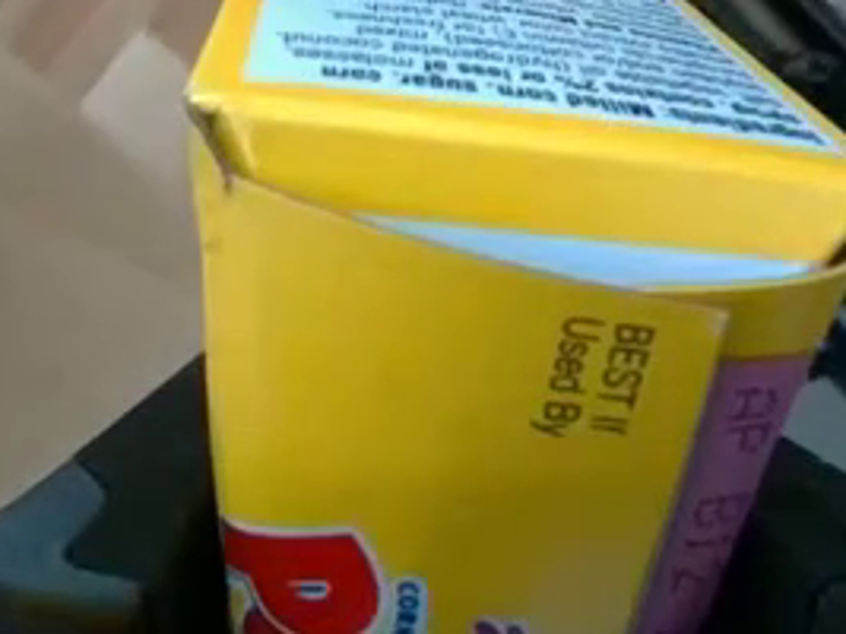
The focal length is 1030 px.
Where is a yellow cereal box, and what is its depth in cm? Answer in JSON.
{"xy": [540, 217], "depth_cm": 5.6}
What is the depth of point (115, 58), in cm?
39.1
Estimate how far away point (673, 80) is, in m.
0.07
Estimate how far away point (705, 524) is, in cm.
6.2
